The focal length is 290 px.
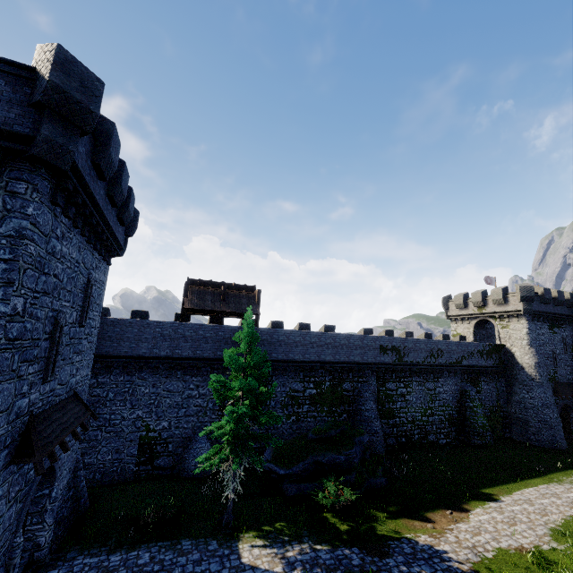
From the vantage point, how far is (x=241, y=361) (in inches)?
594

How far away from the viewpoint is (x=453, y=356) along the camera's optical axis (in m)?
30.9

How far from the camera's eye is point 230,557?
12.1 metres

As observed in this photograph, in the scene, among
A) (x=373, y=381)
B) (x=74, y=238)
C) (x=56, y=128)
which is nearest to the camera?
(x=56, y=128)

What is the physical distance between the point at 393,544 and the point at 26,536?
51.1 ft

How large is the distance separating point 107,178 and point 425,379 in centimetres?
3148

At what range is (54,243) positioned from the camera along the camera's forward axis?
931cm

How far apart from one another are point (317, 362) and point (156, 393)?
12.9 metres

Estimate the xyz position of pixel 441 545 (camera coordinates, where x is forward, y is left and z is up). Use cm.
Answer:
(1346, -730, -1218)

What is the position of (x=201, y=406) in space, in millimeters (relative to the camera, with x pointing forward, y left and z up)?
(21562, 6368, -8996)

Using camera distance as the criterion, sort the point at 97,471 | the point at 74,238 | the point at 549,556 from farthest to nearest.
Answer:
1. the point at 97,471
2. the point at 549,556
3. the point at 74,238

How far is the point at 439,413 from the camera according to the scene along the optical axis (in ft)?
97.1

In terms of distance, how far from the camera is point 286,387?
79.4 feet

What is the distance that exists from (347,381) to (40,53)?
88.6 feet

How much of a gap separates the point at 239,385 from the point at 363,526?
9.53m

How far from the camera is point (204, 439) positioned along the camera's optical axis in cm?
2095

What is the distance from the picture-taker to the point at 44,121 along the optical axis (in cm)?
780

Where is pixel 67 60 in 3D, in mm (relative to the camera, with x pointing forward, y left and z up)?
(8070, 6166, 6368)

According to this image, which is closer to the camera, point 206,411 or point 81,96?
point 81,96

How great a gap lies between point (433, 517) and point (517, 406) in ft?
76.6

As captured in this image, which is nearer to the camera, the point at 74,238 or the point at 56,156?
the point at 56,156

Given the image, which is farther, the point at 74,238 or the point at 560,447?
the point at 560,447

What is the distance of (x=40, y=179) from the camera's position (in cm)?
821
